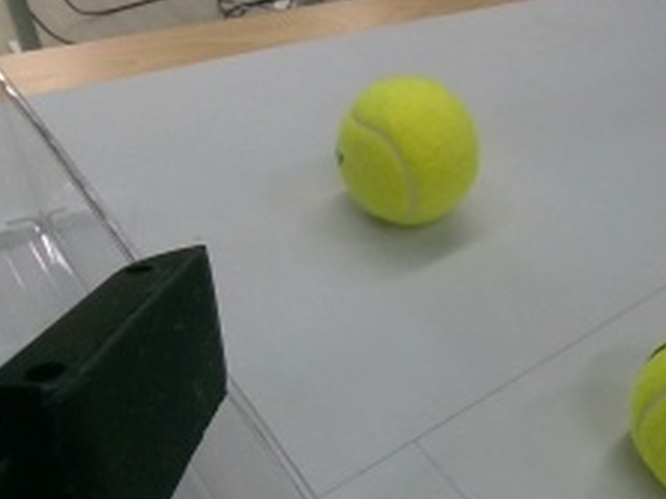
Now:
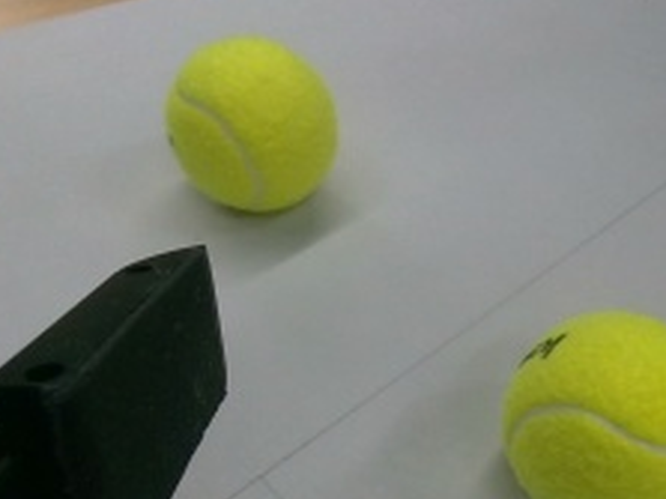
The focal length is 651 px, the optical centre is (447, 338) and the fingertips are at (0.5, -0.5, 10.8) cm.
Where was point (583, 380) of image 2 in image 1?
out of view
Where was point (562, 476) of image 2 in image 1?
out of view
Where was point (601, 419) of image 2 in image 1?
out of view
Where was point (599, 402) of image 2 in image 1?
out of view
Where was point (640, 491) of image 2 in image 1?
out of view
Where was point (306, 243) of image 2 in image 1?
[442, 254]
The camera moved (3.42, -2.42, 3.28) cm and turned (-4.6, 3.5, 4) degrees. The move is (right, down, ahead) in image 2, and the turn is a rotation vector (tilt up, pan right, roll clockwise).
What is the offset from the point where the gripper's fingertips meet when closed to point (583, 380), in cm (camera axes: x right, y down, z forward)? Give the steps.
Same point in image 1: out of view, so can't triangulate
Depth ≈ 16.8 cm
Right of the camera = (x − centre x) × depth / focal length = (583 − 447) × 16.8 / 651 = 3.5 cm
Down from the camera = (y − centre y) × depth / focal length = (380 − 338) × 16.8 / 651 = 1.1 cm
Offset = (right, down, depth) − fingertips = (3.5, 1.1, 16.8) − (0.5, -0.5, 10.8) = (3.0, 1.6, 6.0) cm
Would the fingertips close on that exact spot? no
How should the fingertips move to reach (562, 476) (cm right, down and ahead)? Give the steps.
Same point in image 1: out of view, so can't triangulate
Depth ≈ 16.9 cm
Right of the camera = (x − centre x) × depth / focal length = (562 − 447) × 16.9 / 651 = 3.0 cm
Down from the camera = (y − centre y) × depth / focal length = (476 − 338) × 16.9 / 651 = 3.6 cm
Offset = (right, down, depth) − fingertips = (3.0, 3.6, 16.9) − (0.5, -0.5, 10.8) = (2.5, 4.1, 6.1) cm
Would the fingertips close on that exact spot? no
